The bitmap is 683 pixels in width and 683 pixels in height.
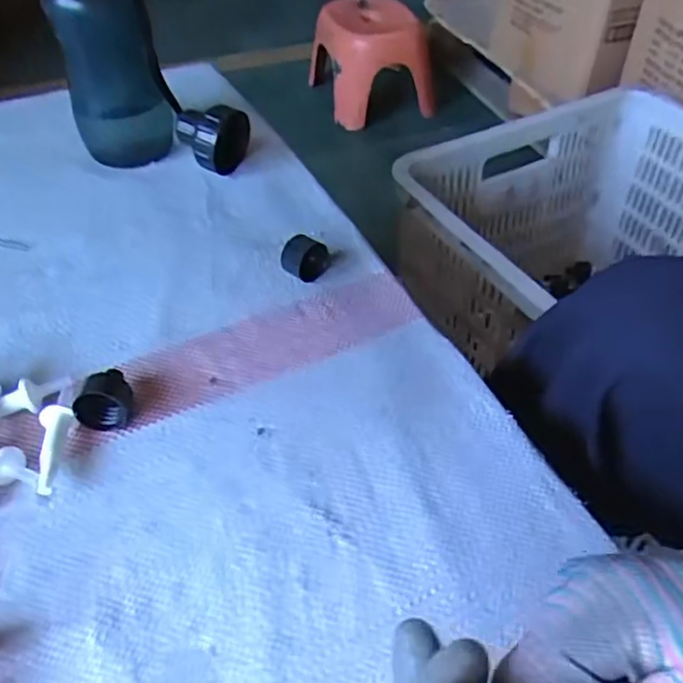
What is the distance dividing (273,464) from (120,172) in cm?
37.8

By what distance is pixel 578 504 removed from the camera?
370mm

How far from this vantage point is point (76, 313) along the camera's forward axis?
496mm

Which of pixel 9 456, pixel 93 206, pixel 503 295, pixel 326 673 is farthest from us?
pixel 503 295

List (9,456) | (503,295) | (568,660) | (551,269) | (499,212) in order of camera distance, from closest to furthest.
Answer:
(568,660), (9,456), (503,295), (499,212), (551,269)

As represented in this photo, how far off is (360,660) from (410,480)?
10.2 centimetres

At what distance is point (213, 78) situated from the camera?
782 millimetres

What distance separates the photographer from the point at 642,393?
0.376 m

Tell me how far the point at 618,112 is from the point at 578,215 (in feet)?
0.542

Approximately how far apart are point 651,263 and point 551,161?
0.663 metres

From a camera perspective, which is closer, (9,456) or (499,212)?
(9,456)

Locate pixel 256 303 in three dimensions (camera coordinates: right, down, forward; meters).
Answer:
(-0.062, -0.028, 0.497)

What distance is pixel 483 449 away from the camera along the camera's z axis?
39.8cm

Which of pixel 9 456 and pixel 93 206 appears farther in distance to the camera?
pixel 93 206

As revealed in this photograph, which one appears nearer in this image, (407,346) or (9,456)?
(9,456)

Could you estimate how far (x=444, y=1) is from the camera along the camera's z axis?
226.3cm

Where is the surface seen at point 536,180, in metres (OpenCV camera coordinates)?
(0.294, -0.242, 1.023)

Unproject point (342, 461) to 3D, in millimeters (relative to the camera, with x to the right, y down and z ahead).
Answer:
(1, 69, 391)

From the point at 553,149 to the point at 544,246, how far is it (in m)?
0.159

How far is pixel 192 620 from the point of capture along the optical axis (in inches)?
13.03

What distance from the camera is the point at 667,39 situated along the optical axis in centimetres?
112.6

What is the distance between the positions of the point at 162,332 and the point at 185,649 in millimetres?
223

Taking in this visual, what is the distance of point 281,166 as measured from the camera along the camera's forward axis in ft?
2.062
